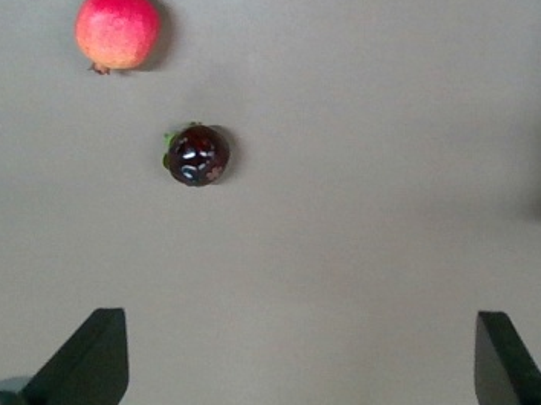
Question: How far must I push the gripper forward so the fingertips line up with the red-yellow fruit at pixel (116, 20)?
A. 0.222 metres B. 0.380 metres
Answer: B

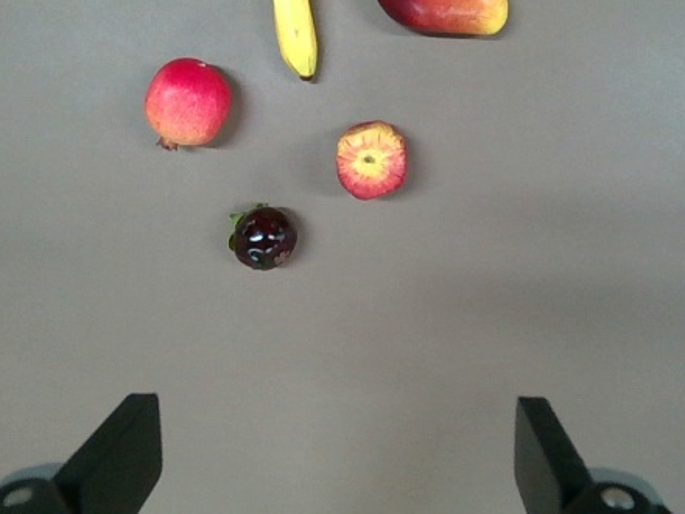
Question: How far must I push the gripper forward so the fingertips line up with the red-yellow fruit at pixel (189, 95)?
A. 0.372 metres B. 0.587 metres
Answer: A

